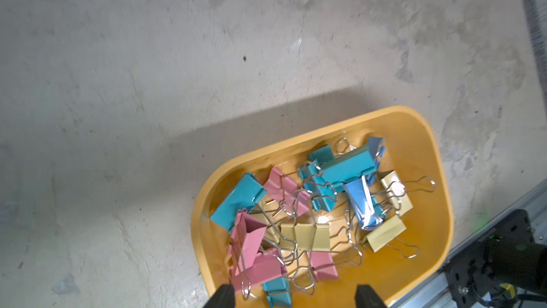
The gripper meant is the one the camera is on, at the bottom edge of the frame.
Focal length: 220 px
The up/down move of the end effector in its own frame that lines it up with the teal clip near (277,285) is 98 mm down.
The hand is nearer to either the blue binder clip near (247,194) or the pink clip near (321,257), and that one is the blue binder clip.
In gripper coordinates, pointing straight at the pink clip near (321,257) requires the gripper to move down.
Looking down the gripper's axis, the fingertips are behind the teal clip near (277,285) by 79 mm.
